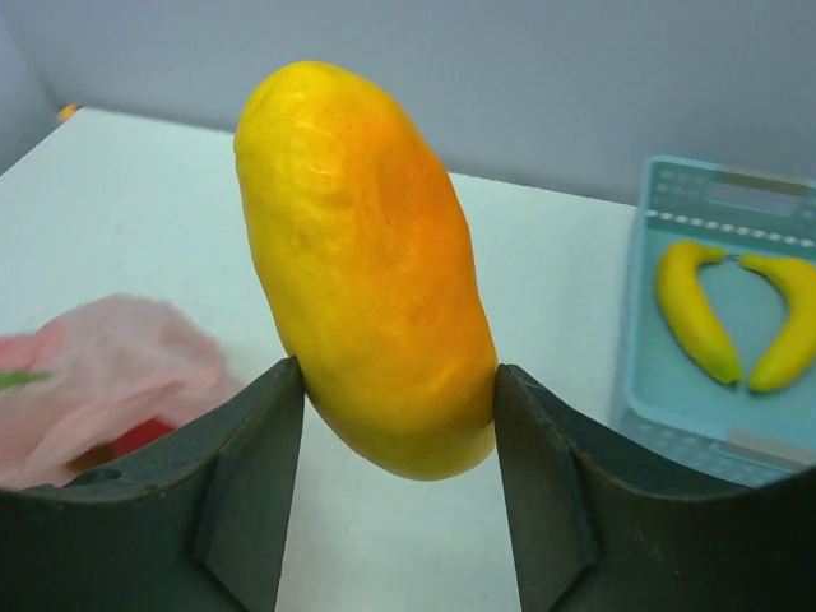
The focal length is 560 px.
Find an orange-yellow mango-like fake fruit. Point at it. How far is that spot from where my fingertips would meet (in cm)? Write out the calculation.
Where the fingertips would meet: pixel (397, 373), depth: about 14.9 cm
Orange-yellow mango-like fake fruit: pixel (370, 268), depth: about 12.2 cm
Ahead = object depth - fingertip depth = 12.2 - 14.9 = -2.7 cm
Right of the fingertips: about -0.5 cm
Down from the fingertips: about -2.6 cm
Total distance = sqrt(ahead^2 + right^2 + down^2) = sqrt((-2.7)^2 + (-0.5)^2 + (-2.6)^2) = 3.8 cm
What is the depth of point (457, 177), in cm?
64.6
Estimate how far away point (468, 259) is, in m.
0.138
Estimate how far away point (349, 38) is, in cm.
56.6
